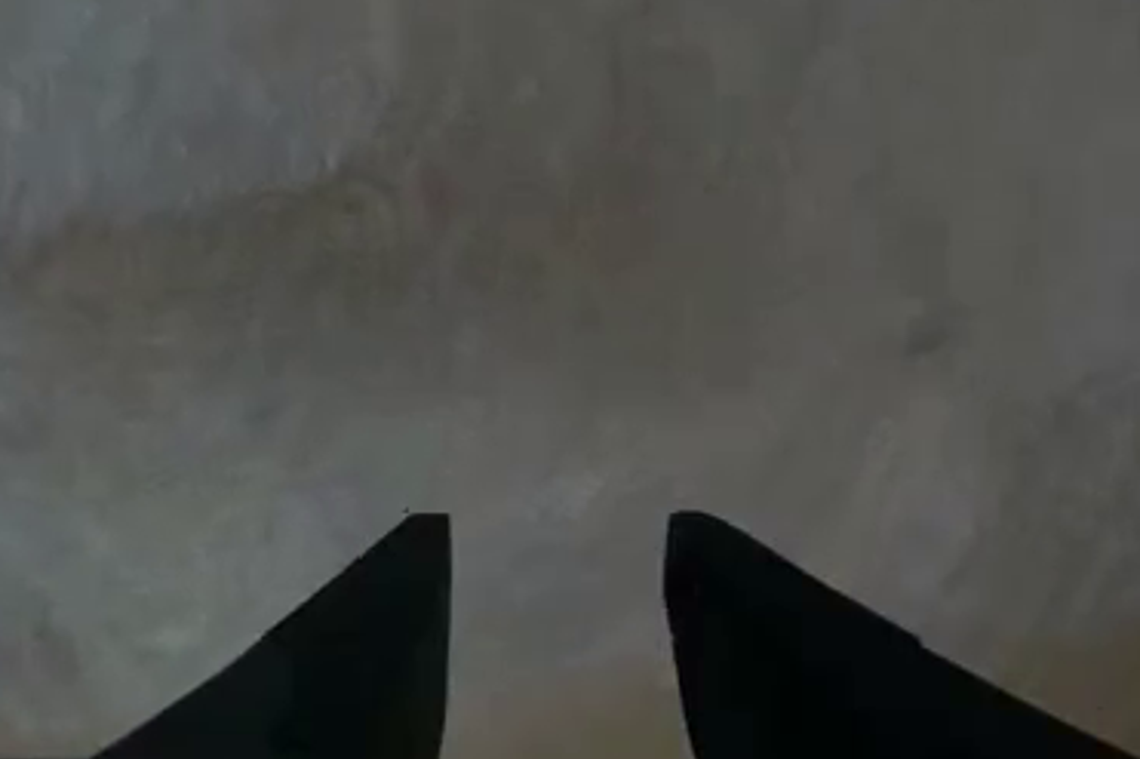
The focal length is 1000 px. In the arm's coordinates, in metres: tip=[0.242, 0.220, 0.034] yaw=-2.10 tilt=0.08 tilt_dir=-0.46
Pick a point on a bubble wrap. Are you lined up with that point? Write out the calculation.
Bubble wrap: at (394, 192)
Spot straight below the gripper: (540, 449)
Gap right in the picture ~ -0.020 m
Gap up in the picture ~ 0.036 m
Picture right, in the arm's axes = (cos(yaw), sin(yaw)) = (cos(-2.10), sin(-2.10)) = (-0.505, -0.863)
Picture up, in the arm's axes = (-sin(yaw), cos(yaw)) = (0.863, -0.505)
Move = gap right * picture right + gap up * picture up = -0.020 * (-0.505, -0.863) + 0.036 * (0.863, -0.505) = (0.041, -0.001) m
New position = tip + move = (0.242, 0.220) + (0.041, -0.001) = (0.283, 0.219) m
Length of the move = sqrt(0.041**2 + (-0.001)**2) = 0.041 m
Lined up (within 0.02 m)? 0.041 >= 0.02, so no
